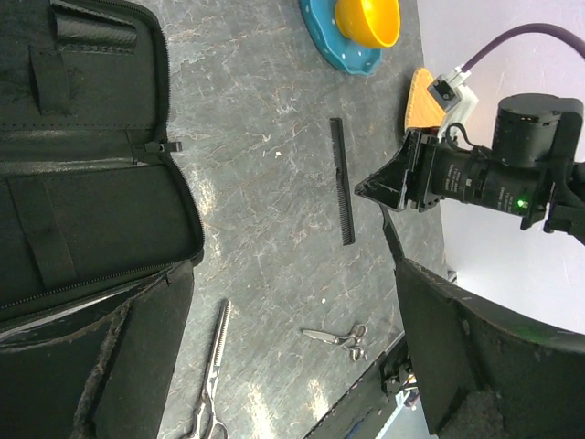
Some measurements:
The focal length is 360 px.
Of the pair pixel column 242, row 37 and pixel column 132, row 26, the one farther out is pixel column 242, row 37.
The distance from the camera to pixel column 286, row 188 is 43.1 cm.
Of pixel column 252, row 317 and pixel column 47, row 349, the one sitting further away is pixel column 252, row 317.
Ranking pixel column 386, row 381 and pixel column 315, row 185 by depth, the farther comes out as pixel column 386, row 381.
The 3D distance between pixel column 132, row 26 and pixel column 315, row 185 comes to 27.3 cm.
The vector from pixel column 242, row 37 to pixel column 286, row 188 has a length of 17.2 cm.
